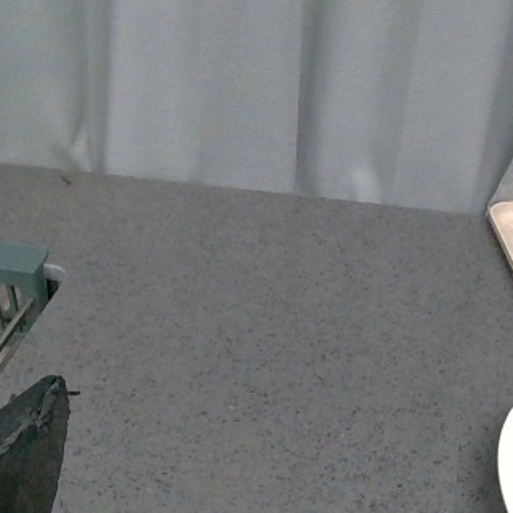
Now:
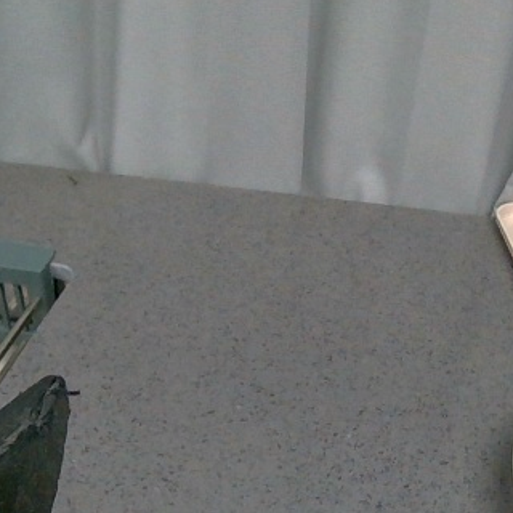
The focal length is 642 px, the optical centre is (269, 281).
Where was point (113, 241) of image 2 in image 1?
[106, 241]
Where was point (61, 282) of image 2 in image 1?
[54, 283]
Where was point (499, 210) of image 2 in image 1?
[493, 209]
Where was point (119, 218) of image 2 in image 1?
[112, 219]
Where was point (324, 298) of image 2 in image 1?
[318, 298]
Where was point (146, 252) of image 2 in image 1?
[140, 252]
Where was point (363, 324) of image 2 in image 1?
[356, 324]
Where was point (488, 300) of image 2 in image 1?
[481, 299]
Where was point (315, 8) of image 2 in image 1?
[307, 8]
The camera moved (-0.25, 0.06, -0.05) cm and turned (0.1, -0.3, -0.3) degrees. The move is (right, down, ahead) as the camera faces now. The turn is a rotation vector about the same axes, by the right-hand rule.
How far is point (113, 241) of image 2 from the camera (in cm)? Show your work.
Match in image 1: (106, 241)
Lens distortion: small
Corrected for the turn = (106, 241) rotated by (-0.1, 0.3, 0.3) degrees = (110, 241)
Parallax in x = 110 - 113 = -3 px, too small to triangulate
Depth by eye ≈ 58.9 cm
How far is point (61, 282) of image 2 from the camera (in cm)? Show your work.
Match in image 1: (54, 283)
Lens distortion: small
Corrected for the turn = (54, 283) rotated by (-0.1, 0.3, 0.3) degrees = (58, 283)
Parallax in x = 58 - 61 = -3 px, too small to triangulate
Depth by eye ≈ 55.6 cm
